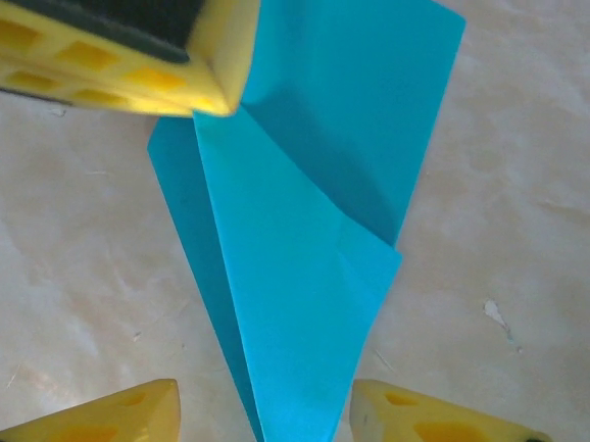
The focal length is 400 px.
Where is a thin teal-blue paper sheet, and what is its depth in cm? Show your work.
Position in the image: (335, 108)
Opposite edges: (163, 192), (399, 256)
Size in the image = sqrt((399 - 163)**2 + (256 - 192)**2) = 245 px
Real size ~ 8.9 cm
Distance = focal length * real size / size in the image = 400 * 8.9 / 245 = 14.5 cm
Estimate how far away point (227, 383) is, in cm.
13.7
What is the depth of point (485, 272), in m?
0.14
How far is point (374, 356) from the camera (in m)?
0.14
